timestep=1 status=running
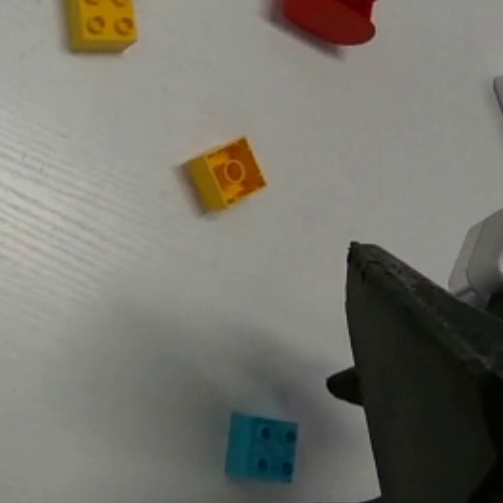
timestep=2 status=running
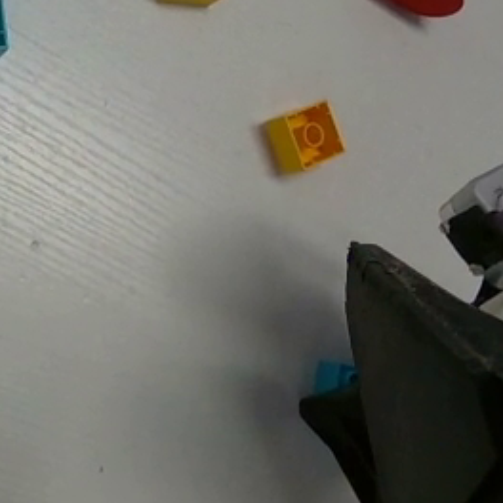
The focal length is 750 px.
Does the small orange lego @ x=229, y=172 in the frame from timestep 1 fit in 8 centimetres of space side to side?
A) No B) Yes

B

